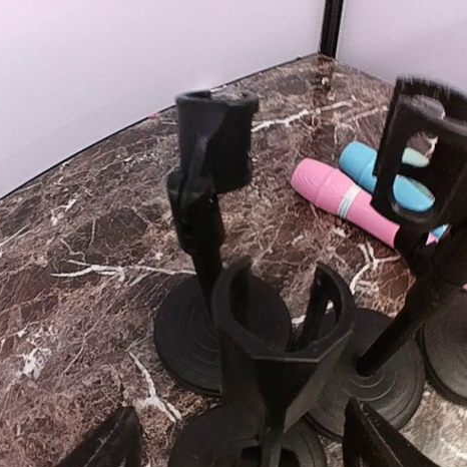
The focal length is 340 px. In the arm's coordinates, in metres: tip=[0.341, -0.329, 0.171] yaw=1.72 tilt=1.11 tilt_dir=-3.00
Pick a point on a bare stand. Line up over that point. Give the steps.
Bare stand: pixel (268, 372)
Going straight down, the gripper lands at: (242, 424)
Gap right in the image ≈ 0.005 m
Gap up in the image ≈ 0.008 m
Image right, in the arm's axes = (cos(yaw), sin(yaw)) = (cos(1.72), sin(1.72)) = (-0.149, 0.989)
Image up, in the arm's axes = (-sin(yaw), cos(yaw)) = (-0.989, -0.149)
Move = gap right × image right + gap up × image up = 0.005 × (-0.149, 0.989) + 0.008 × (-0.989, -0.149) = (-0.009, 0.004) m
Goal = tip + move = (0.341, -0.329) + (-0.009, 0.004) = (0.332, -0.325) m
Distance to move = √((-0.009)² + 0.004²) = 0.010 m
Lined up before moving (within 0.02 m)? 0.010 < 0.02, so yes
